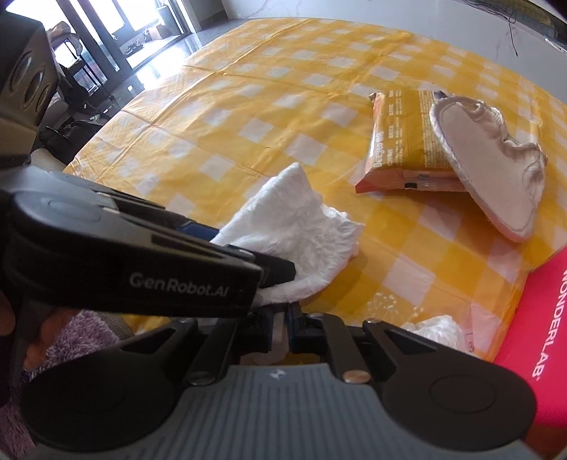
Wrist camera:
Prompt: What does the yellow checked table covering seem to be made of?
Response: Shiny plastic or vinyl

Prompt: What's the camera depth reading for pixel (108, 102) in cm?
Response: 145.7

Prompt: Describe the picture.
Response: A black robotic gripper holds a crumpled white item above a table with a yellow and white checked cover, with a yellow packet, a pale curved object and a pinkish-red item nearby.

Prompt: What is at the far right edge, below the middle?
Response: It is a bright pinkish-red item with white lettering, only partly in view.

